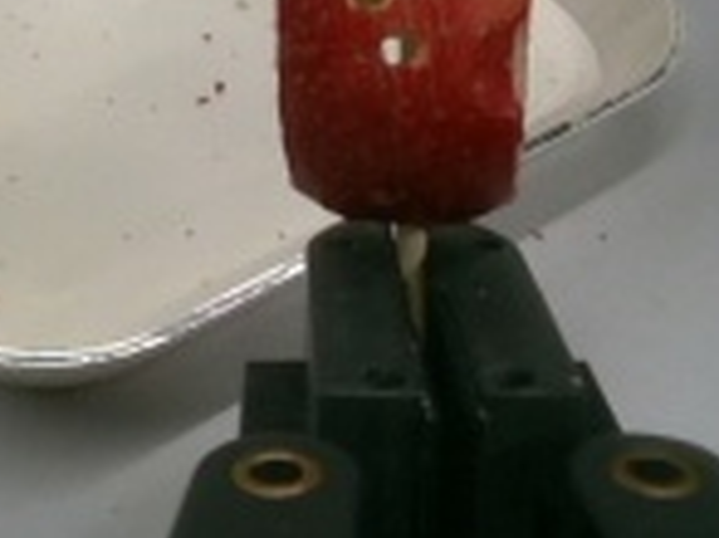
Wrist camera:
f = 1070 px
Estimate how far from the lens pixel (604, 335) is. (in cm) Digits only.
16.8
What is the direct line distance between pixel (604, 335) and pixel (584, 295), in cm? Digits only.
0.7
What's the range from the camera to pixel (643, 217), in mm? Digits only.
185
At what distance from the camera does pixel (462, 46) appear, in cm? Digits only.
8.0
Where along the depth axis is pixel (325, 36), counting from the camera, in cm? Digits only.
8.0
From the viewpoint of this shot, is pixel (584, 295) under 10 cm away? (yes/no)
no
